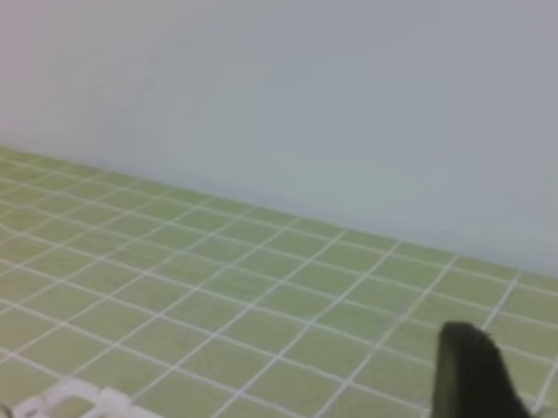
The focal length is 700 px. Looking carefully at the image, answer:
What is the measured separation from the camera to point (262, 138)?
0.61 meters

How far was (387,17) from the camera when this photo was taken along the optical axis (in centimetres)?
51.2

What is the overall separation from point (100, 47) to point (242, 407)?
1.398 ft

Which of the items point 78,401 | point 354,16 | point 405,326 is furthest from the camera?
point 354,16

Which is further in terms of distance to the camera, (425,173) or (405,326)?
(425,173)

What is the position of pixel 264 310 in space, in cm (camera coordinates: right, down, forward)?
(-1.0, 6.7, 46.3)

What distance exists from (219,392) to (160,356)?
0.05 m

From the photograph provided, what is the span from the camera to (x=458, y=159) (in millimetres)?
521

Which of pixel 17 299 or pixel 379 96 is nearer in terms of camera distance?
pixel 17 299

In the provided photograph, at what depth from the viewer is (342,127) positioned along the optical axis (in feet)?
1.85

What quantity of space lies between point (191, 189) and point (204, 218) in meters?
0.07

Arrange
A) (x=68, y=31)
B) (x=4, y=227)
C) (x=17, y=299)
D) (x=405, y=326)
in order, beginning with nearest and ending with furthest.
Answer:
(x=405, y=326)
(x=17, y=299)
(x=4, y=227)
(x=68, y=31)

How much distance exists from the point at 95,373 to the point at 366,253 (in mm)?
228

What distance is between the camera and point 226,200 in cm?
64.3

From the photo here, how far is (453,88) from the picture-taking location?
19.85 inches

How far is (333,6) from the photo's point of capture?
532 mm

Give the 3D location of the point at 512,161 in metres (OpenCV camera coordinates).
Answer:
(0.166, -0.033, 0.500)

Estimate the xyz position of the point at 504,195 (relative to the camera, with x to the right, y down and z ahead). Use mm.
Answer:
(164, -10, 511)

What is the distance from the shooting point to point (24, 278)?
512 mm

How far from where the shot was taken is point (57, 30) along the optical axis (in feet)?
2.29

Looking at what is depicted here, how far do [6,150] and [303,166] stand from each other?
382 mm

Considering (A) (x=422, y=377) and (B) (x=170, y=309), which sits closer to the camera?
(A) (x=422, y=377)

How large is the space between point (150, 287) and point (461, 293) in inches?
8.55
